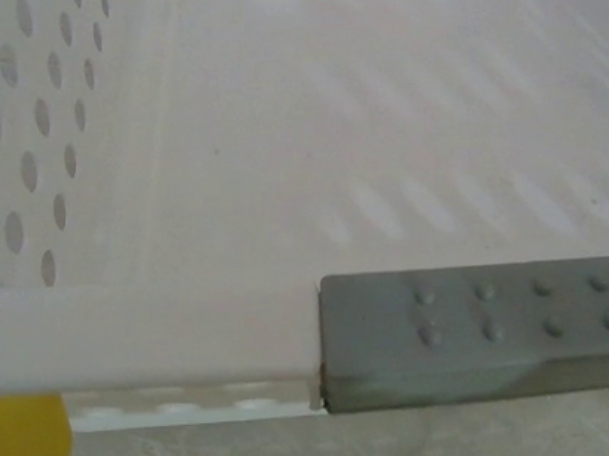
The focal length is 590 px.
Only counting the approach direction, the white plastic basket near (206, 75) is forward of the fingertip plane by 11.6 cm.
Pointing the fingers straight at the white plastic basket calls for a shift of 4.8 cm left and 2.5 cm up.
